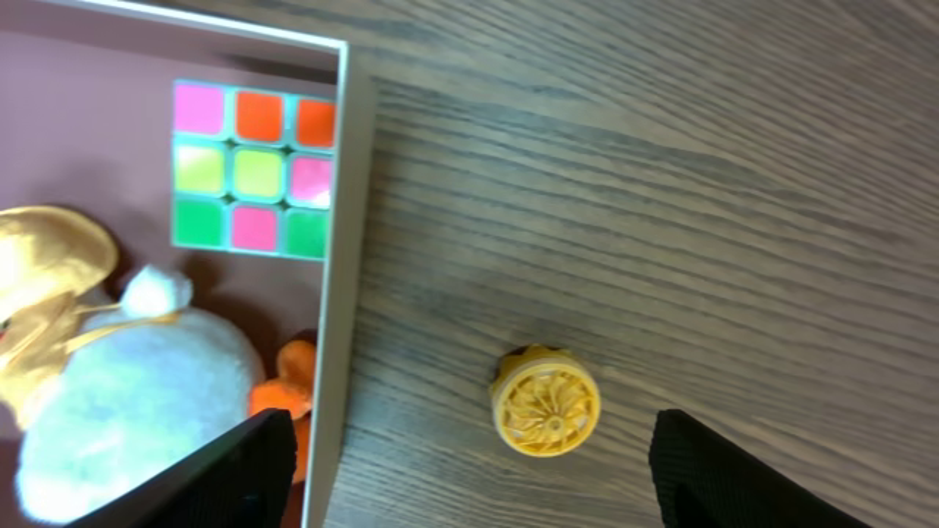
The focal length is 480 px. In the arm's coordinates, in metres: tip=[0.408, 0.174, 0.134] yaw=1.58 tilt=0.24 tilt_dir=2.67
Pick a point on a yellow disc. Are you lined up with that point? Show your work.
Yellow disc: at (543, 390)
Where the gripper would land: (434, 272)
Offset right in the picture ≈ 0.050 m
Offset up in the picture ≈ -0.052 m
Picture right, in the arm's axes = (cos(yaw), sin(yaw)) = (cos(1.58), sin(1.58)) = (-0.009, 1.000)
Picture up, in the arm's axes = (-sin(yaw), cos(yaw)) = (-1.000, -0.009)
Move = offset right * picture right + offset up * picture up = 0.050 * (-0.009, 1.000) + (-0.052) * (-1.000, -0.009) = (0.052, 0.050) m
New position = tip + move = (0.408, 0.174) + (0.052, 0.050) = (0.460, 0.224) m
Distance to move = sqrt(0.052^2 + 0.050^2) = 0.072 m
Lined up (within 0.02 m)? 0.072 >= 0.02, so no
